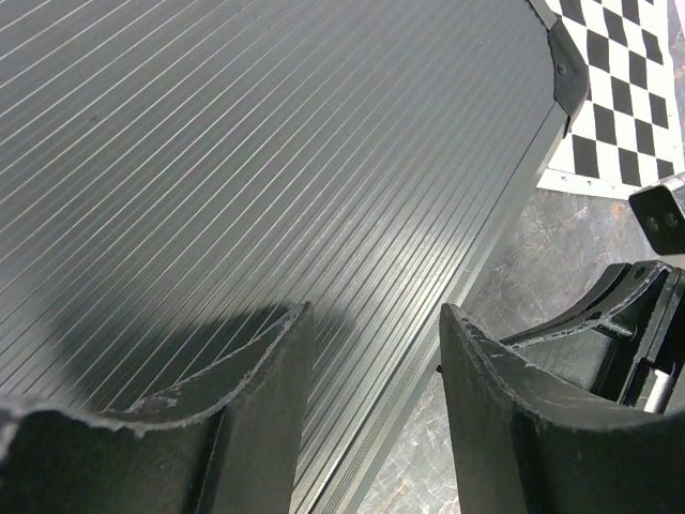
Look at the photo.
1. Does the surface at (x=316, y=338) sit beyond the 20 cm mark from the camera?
No
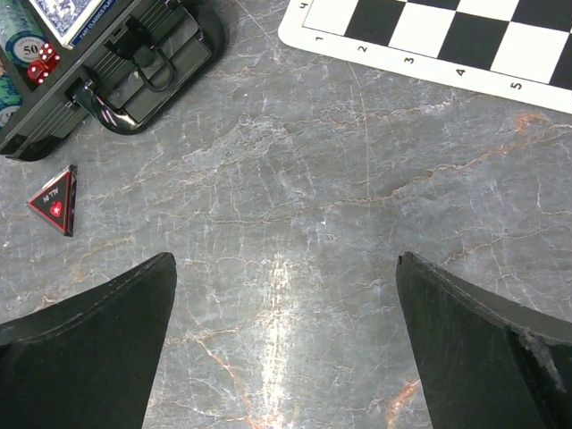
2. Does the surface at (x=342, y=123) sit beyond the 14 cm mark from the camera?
Yes
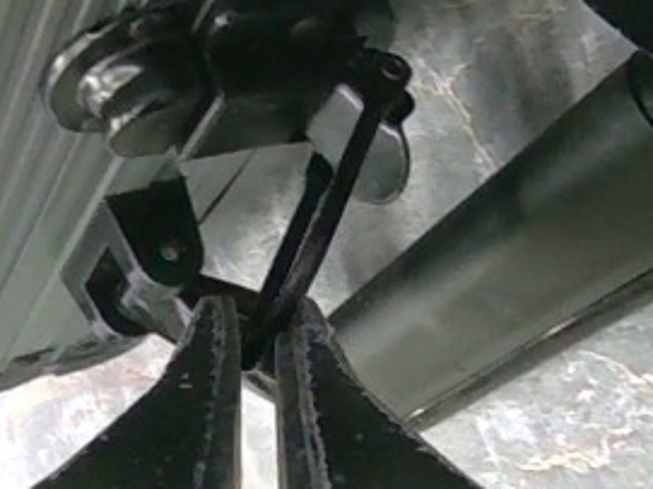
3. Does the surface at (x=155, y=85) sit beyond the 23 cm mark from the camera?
No
